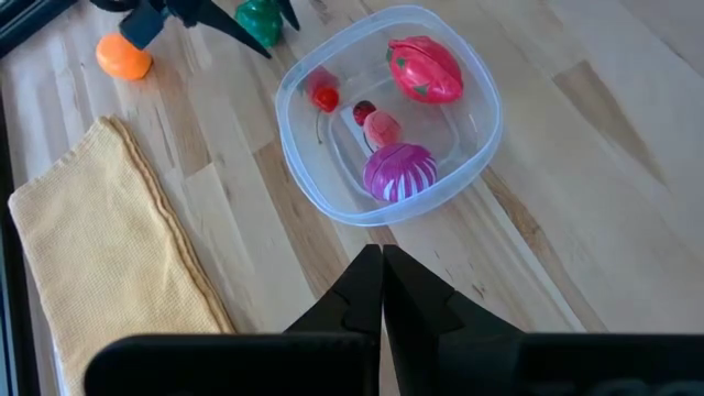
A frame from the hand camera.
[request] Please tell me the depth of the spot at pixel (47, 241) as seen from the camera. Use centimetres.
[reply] About 37.6 cm.
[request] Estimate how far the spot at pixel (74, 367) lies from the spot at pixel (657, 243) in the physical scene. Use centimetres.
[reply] About 48.7 cm.
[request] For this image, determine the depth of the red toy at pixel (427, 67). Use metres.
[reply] About 0.271 m.
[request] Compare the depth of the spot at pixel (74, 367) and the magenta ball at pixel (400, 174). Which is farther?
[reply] The spot at pixel (74, 367).
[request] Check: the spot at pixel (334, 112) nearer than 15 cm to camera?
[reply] No.
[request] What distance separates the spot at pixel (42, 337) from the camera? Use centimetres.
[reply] About 35.9 cm.
